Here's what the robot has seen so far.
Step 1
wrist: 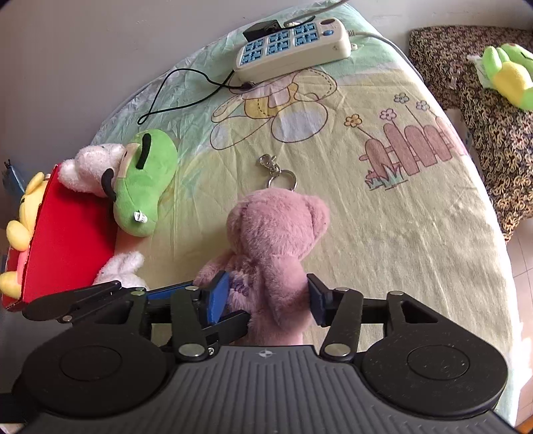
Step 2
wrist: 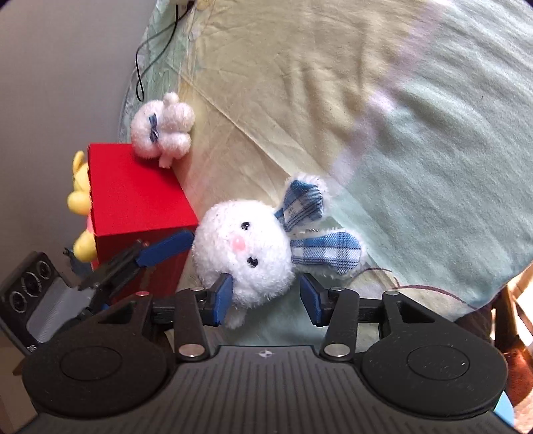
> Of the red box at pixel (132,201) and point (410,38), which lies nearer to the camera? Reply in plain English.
Point (410,38) is nearer the lens.
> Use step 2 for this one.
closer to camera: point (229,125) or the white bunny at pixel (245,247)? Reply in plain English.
The white bunny at pixel (245,247), it seems.
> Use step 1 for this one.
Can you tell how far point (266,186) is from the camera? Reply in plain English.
Estimated at 23.8 centimeters.
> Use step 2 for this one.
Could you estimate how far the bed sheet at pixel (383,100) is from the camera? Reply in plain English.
I'd say 13.0 centimeters.
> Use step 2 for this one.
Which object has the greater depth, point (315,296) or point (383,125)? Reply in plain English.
That would be point (383,125).
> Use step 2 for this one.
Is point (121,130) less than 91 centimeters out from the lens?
yes
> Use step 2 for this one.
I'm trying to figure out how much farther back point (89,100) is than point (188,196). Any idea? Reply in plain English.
Depth difference is 21.8 centimeters.
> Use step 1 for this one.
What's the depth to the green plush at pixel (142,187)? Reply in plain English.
It's roughly 25.3 centimeters from the lens.
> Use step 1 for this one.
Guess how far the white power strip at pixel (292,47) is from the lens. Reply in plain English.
27.4 centimeters from the camera.
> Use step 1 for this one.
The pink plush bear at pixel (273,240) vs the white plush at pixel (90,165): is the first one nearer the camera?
yes
